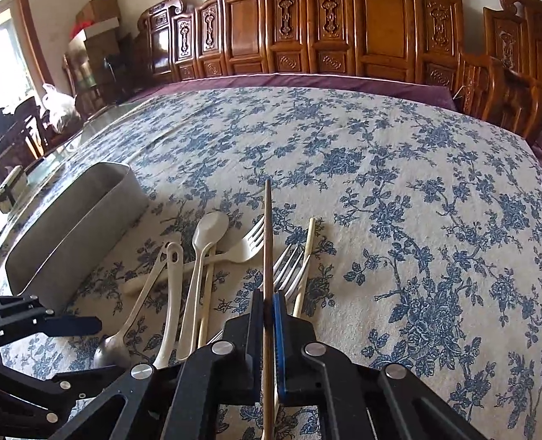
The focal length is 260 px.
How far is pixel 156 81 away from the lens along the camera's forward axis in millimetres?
1542

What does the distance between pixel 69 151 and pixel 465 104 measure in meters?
1.283

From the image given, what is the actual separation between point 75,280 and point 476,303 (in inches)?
14.91

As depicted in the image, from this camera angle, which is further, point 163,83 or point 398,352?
point 163,83

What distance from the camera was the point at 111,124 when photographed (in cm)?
64.0

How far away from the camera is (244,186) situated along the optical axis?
29.0 centimetres

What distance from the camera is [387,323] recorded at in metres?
0.157

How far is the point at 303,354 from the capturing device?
75 mm

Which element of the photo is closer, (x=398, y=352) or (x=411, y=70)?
(x=398, y=352)

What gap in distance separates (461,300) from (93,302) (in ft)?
1.090

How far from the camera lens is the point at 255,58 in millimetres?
1154

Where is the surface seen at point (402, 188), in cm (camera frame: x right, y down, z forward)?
(14.2, -3.6, 25.2)

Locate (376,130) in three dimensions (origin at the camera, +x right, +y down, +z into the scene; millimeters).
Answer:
(158, -136, 349)

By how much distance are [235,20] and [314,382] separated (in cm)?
152.9

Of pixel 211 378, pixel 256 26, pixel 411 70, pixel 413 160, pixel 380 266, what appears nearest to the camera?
pixel 211 378

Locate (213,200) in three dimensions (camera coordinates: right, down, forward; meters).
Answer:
(-0.064, -0.021, 0.280)

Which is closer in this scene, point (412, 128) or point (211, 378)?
point (211, 378)

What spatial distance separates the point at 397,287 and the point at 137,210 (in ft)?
0.927

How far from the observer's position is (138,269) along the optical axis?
227mm

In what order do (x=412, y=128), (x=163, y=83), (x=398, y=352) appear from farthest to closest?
1. (x=163, y=83)
2. (x=412, y=128)
3. (x=398, y=352)

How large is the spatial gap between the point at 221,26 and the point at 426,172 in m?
1.418

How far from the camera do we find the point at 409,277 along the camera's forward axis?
7.06 inches

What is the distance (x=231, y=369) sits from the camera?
0.229 ft
